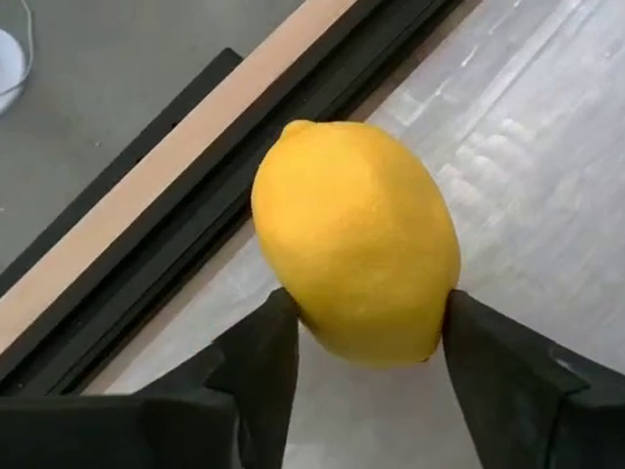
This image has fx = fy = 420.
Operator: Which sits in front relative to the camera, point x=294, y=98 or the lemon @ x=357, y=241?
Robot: lemon @ x=357, y=241
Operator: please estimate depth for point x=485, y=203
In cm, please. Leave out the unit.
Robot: 13.7
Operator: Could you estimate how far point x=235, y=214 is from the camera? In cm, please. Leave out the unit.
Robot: 14.2
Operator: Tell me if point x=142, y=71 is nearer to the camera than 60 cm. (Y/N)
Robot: N
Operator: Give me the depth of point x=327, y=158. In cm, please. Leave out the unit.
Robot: 9.6
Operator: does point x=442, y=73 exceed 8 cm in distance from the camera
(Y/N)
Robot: Y
